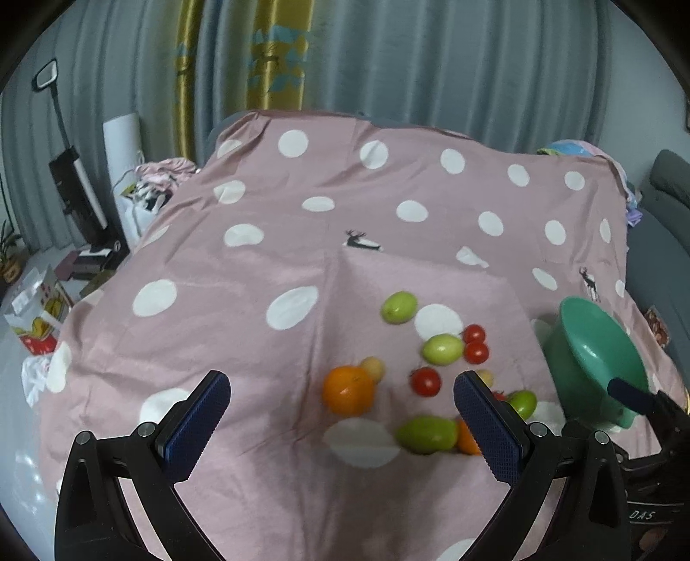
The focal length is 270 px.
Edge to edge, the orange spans 4.5 cm.
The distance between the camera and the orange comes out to 21.1 cm.
